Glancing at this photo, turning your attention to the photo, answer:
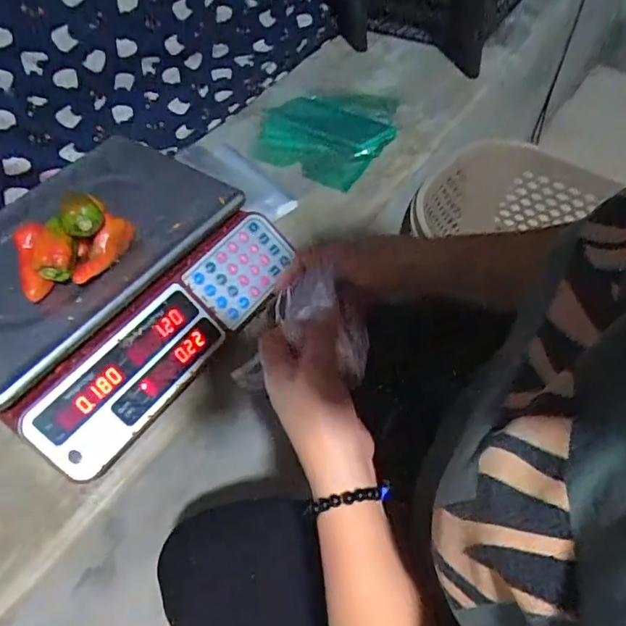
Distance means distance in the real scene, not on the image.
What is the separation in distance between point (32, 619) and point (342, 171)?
25.75 inches

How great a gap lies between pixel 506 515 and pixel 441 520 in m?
0.040

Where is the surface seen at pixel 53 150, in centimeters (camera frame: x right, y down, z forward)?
(-36.5, -22.9, 73.7)

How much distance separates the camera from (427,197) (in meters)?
0.788

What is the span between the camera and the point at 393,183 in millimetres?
751

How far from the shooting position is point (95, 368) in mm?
513

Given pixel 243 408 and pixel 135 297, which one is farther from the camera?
pixel 243 408

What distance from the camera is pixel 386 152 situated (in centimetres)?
77.8

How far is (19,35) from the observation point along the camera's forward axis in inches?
27.79

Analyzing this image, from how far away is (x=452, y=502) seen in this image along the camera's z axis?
229 mm

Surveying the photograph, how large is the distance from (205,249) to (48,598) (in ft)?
1.239

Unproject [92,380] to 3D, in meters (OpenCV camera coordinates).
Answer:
(-0.215, 0.065, 0.510)

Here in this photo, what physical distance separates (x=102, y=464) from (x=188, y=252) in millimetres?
231

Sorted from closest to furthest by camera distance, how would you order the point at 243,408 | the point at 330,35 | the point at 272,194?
the point at 243,408 < the point at 272,194 < the point at 330,35

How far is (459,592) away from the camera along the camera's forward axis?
214mm

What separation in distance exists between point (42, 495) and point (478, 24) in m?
0.856

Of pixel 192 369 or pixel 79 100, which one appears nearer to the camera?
pixel 192 369

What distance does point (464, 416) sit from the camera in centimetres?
42.0

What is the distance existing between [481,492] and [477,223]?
797mm

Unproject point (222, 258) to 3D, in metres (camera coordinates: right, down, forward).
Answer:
(-0.103, -0.062, 0.591)

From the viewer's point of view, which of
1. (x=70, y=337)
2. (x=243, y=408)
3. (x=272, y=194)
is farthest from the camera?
(x=272, y=194)

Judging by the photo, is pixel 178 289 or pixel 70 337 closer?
pixel 70 337

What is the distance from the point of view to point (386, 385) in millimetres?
427
